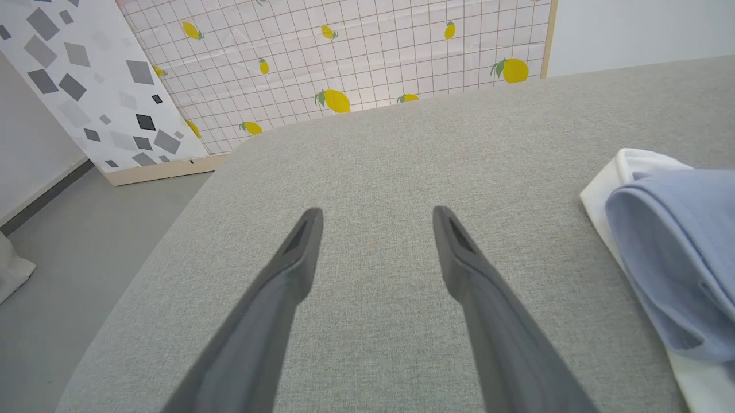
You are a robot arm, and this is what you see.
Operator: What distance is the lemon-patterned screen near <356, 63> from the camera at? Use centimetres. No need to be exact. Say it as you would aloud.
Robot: Eighty-nine centimetres.
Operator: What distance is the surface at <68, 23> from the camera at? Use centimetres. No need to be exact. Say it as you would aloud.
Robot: Eighty-two centimetres.
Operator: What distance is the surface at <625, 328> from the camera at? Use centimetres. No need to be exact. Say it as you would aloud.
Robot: Sixteen centimetres.
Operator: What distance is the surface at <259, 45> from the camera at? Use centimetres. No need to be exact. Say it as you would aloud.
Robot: Eighty-six centimetres.
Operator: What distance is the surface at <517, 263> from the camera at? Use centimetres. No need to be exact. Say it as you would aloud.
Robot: Twenty centimetres.
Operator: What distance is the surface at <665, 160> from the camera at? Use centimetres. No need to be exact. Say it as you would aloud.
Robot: Twenty centimetres.
